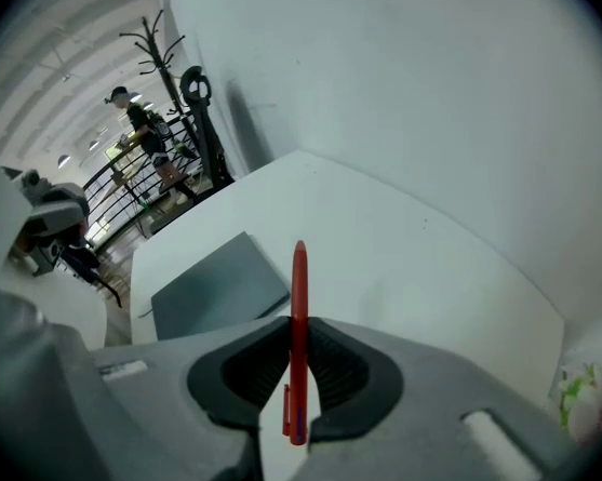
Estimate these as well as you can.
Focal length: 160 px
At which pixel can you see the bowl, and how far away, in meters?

I don't see the bowl anywhere in the frame.

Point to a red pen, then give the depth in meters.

x=298, y=282, 0.124 m

